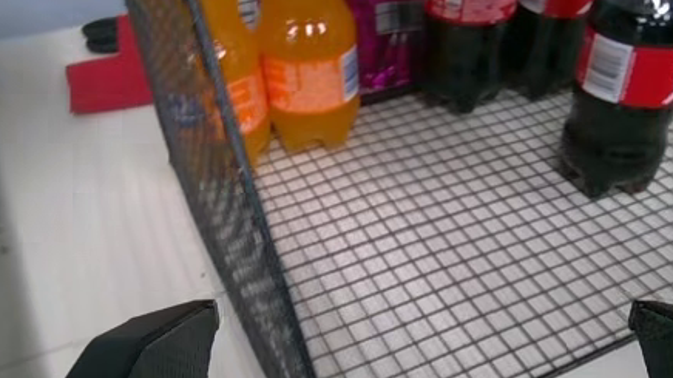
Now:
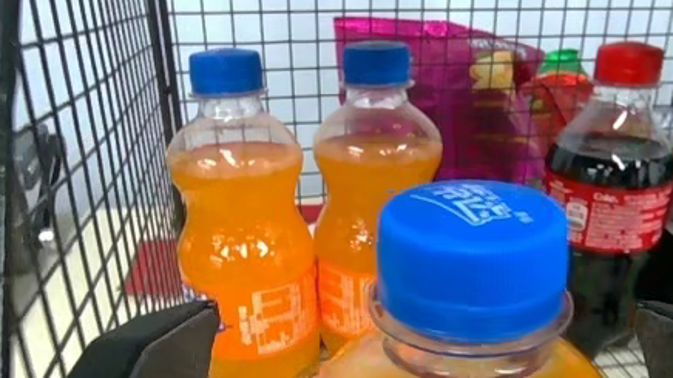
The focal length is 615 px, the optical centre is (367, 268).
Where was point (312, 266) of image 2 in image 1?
[259, 61]
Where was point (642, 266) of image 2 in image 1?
[504, 33]
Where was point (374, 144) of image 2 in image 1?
out of view
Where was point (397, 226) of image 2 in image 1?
moved
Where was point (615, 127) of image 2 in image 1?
out of view
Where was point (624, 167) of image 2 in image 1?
out of view
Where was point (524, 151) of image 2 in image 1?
out of view
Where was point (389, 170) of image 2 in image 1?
out of view
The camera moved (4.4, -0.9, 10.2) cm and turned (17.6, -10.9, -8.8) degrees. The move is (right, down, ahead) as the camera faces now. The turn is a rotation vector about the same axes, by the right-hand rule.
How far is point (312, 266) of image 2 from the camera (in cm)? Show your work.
Match in image 1: (259, 61)
Lens distortion: small
Corrected for the turn = (259, 61) rotated by (-17.6, 10.9, 8.8) degrees = (397, 254)
Parallax in x = 397 - 312 = 85 px
Pixels from centre = 397 - 367 = 30 px
Depth = (focal length * move right - pixels from centre * move ahead) / parallax = (615 * 4.4 - 30 * 10.2) / 85 = (2706 - 306) / 85 = 2400 / 85 = 28.2 cm
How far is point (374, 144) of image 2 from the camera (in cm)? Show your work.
Match in image 1: out of view, so can't triangulate
Depth by eye ~ 26.3 cm
